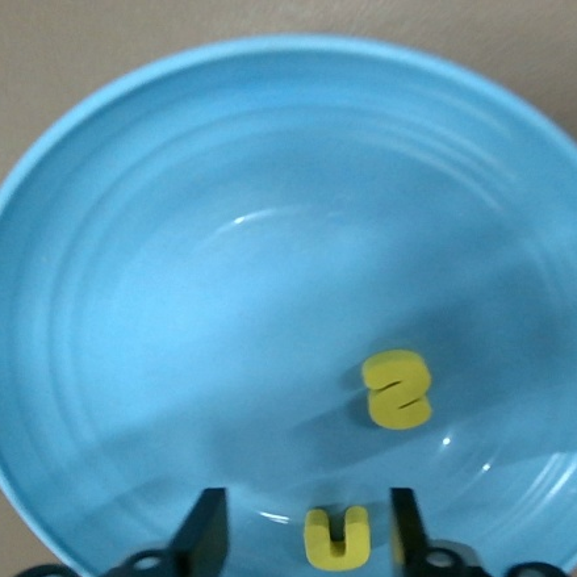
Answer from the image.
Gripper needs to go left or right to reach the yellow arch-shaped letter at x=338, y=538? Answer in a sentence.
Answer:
The lateral correction needed for the yellow arch-shaped letter at x=338, y=538 is to the right.
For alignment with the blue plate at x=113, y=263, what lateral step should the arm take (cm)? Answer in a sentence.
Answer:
The side offset from the fingertips to the blue plate at x=113, y=263 works out to 5.5 cm left.
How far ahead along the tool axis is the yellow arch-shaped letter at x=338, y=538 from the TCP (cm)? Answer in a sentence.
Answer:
Projected onto the approach axis, the distance from the fingertips to the yellow arch-shaped letter at x=338, y=538 comes to 1.7 cm.
